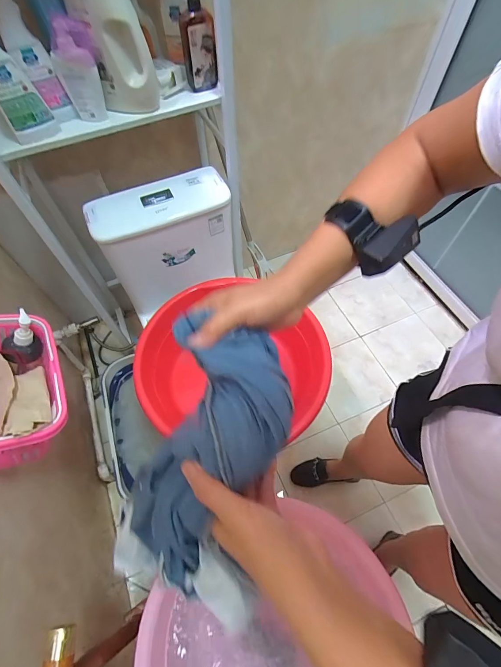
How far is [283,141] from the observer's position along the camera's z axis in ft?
4.07

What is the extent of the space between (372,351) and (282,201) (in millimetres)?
775

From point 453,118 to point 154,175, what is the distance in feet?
3.67

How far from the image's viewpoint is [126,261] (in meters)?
0.89

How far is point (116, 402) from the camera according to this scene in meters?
1.23

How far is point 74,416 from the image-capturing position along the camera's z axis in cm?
124.3

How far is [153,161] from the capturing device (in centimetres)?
112.9

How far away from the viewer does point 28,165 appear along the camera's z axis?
2.778 feet

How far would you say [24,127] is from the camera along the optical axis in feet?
2.10

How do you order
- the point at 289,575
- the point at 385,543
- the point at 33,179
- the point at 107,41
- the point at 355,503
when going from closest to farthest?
the point at 289,575, the point at 107,41, the point at 33,179, the point at 385,543, the point at 355,503

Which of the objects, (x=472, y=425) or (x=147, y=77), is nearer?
(x=472, y=425)

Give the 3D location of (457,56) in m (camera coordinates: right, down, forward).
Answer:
(0.741, -1.002, 1.203)

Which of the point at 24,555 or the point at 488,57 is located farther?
the point at 488,57

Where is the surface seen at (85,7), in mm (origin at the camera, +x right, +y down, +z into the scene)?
(-301, -590, 573)

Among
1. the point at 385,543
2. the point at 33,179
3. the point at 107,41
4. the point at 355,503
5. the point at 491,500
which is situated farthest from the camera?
the point at 355,503

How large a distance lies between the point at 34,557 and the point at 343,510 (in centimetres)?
91.8

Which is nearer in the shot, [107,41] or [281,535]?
[281,535]

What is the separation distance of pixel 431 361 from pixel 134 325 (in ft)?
4.54

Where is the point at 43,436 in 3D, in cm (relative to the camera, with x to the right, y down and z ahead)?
(-33.9, 16.8, 51.8)

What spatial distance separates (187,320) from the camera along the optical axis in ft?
1.06

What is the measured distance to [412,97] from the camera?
139.6cm

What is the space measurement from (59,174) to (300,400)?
3.233 ft

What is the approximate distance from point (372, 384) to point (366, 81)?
3.812 feet
